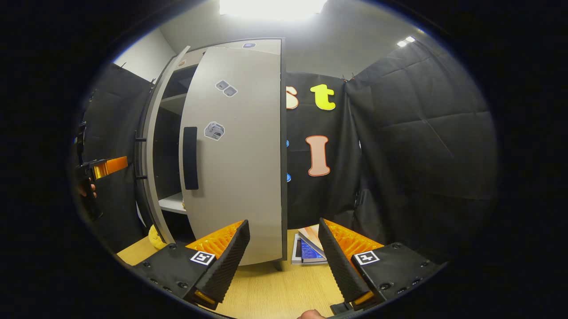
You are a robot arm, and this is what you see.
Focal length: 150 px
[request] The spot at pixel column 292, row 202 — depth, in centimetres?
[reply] Somewhere near 100.5 centimetres.
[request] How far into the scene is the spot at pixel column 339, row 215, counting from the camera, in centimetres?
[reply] That's 101.3 centimetres.
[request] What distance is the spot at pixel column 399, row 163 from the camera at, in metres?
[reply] Estimated at 0.594 metres.
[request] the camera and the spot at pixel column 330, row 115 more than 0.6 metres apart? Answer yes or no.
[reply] Yes.
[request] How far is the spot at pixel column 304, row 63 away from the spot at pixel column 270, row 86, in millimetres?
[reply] 1062 millimetres or so.
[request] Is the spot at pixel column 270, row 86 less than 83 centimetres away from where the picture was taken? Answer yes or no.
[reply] Yes.
